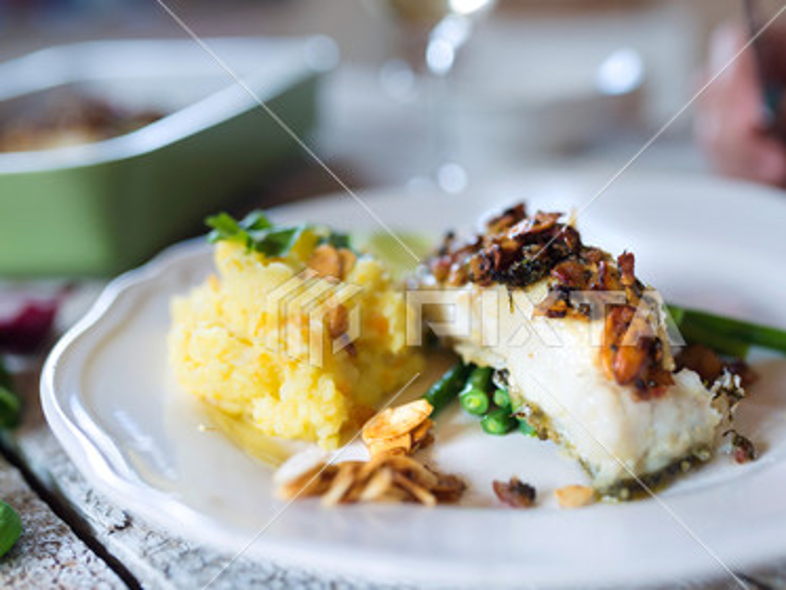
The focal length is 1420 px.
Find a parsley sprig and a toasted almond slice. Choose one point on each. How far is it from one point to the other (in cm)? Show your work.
Parsley sprig: at (266, 232), depth ≈ 43.3 cm
Toasted almond slice: at (397, 420), depth ≈ 39.4 cm
Offset in the image plane ≈ 6.9 cm
Depth offset = 43.3 − 39.4 = 3.9 cm
Distance = √(offset in the image plane² + depth offset²) = √(6.9² + 3.9²) = 7.9 cm
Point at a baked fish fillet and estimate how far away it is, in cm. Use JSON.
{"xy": [574, 346], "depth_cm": 39.0}
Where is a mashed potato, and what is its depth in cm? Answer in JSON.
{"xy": [293, 342], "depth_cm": 40.2}
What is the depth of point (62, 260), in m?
0.542
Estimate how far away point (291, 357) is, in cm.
40.2
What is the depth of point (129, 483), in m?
0.354
